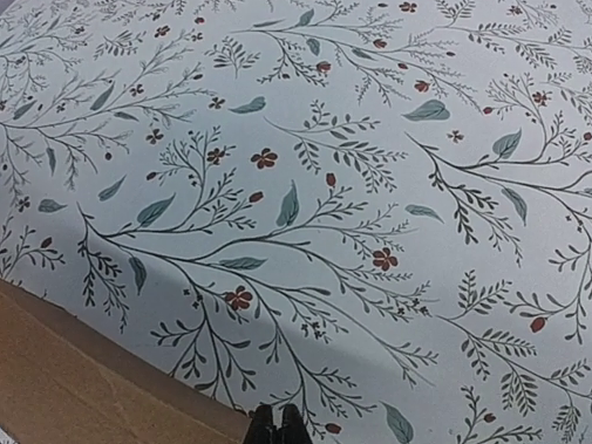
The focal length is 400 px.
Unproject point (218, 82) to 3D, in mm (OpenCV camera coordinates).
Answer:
(-62, -112, 305)

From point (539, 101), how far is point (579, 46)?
0.10m

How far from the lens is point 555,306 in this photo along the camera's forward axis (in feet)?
0.66

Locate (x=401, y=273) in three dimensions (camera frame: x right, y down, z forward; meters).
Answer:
(0.061, 0.030, 0.225)

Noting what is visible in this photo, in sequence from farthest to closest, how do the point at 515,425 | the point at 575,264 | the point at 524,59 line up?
the point at 524,59, the point at 575,264, the point at 515,425

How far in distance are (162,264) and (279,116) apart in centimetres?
13.2

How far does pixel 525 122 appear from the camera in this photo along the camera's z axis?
253mm

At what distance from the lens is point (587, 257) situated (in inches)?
8.25

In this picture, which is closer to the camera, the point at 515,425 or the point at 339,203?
the point at 515,425

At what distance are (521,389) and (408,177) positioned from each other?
0.483 feet

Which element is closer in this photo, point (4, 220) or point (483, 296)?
point (483, 296)

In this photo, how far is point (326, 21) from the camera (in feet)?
1.05

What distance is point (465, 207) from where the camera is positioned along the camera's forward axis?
23.5 centimetres

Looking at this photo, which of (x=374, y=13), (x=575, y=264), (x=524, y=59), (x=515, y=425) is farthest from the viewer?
(x=374, y=13)

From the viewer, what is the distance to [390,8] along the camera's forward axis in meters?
0.32

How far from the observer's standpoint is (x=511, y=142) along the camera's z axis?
9.79 inches

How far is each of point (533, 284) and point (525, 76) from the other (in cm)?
16.9

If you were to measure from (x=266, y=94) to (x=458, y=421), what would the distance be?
10.05 inches

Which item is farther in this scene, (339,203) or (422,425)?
(339,203)

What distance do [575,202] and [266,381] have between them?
22.8cm

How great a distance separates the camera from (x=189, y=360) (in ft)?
0.72

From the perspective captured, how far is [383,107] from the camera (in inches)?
10.76

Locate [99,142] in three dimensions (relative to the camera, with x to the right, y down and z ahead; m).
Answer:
(-0.163, -0.066, 0.299)
